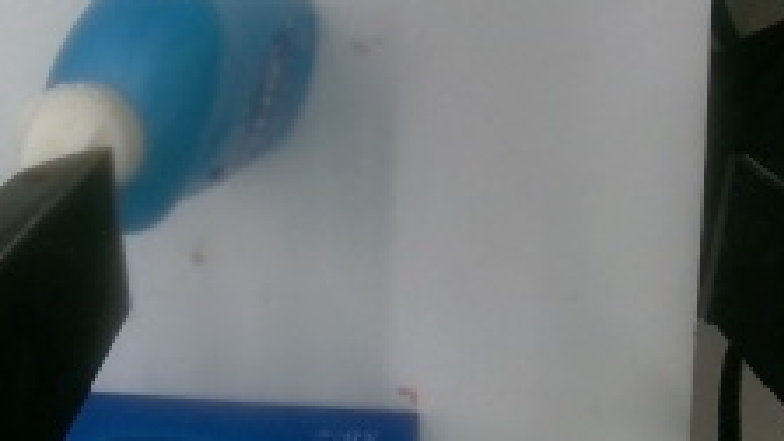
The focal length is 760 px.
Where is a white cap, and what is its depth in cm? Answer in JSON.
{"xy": [85, 120], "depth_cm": 20.5}
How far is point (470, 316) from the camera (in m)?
0.399
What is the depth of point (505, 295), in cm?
39.3
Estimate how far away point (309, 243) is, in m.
0.404
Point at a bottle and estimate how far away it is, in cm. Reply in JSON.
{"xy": [183, 71], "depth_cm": 22.7}
